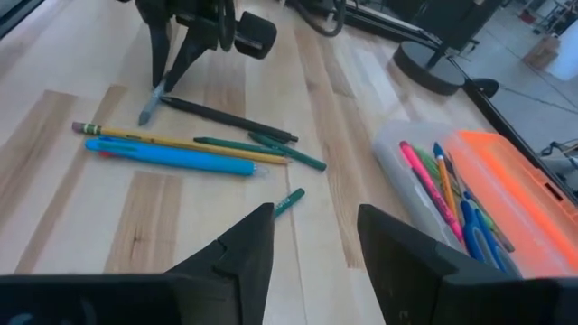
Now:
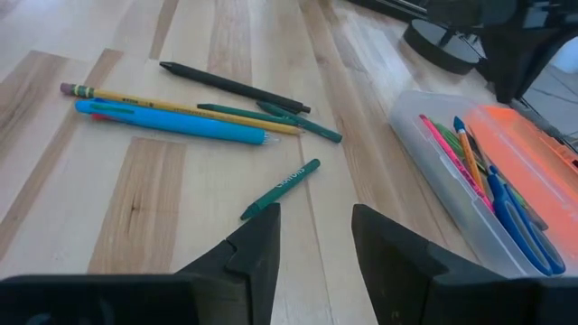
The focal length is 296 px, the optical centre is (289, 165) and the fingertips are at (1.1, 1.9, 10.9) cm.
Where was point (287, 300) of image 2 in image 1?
[272, 318]
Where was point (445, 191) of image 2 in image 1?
[419, 218]
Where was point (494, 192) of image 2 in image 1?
[465, 217]
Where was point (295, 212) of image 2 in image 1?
[280, 240]
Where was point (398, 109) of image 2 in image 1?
[381, 137]
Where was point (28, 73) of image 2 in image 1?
[43, 112]
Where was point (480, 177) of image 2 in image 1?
[453, 202]
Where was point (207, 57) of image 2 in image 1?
[203, 90]
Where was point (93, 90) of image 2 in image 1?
[100, 128]
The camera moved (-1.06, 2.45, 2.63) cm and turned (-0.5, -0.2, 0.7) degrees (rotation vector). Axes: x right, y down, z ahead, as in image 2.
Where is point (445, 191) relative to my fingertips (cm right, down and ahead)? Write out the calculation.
In image 1: (419, 218)
Lens distortion: small
Corrected for the turn = (419, 218) rotated by (0.5, 0.2, -0.7) degrees = (421, 214)
Shift in x = 421 − 445 = -24 px
Pixels from centre = 421 − 289 = 132 px
Depth = (focal length × move right − pixels from centre × move ahead) / shift = (296 × (-1.06) − 132 × 2.63) / (-24) = (-313.76 − 347.16) / (-24) = -660.92 / (-24) = 27.5 cm
Right of the camera = (x − centre x) × depth / focal length = (445 − 289) × 27.5 / 296 = 14.5 cm
Down from the camera = (y − centre y) × depth / focal length = (191 − 165) × 27.5 / 296 = 2.4 cm
From the fingertips = (right, down, depth) − fingertips = (14.5, 2.4, 27.5) − (1.1, 1.9, 10.9) = (13.4, 0.5, 16.6) cm
Between the fingers? no
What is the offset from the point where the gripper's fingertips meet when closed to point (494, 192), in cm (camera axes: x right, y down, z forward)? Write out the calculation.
In image 1: (465, 217)
Lens distortion: small
Corrected for the turn = (465, 217) rotated by (0.5, 0.2, -0.7) degrees = (467, 212)
Shift in x = 467 − 494 = -27 px
Pixels from centre = 467 − 289 = 178 px
Depth = (focal length × move right − pixels from centre × move ahead) / shift = (296 × (-1.06) − 178 × 2.63) / (-27) = (-313.76 − 468.14) / (-27) = -781.9 / (-27) = 29.0 cm
Right of the camera ≈ 20.3 cm
Down from the camera ≈ 2.7 cm
From the fingertips = (right, down, depth) − fingertips = (20.3, 2.7, 29.0) − (1.1, 1.9, 10.9) = (19.2, 0.8, 18.1) cm
Between the fingers? no
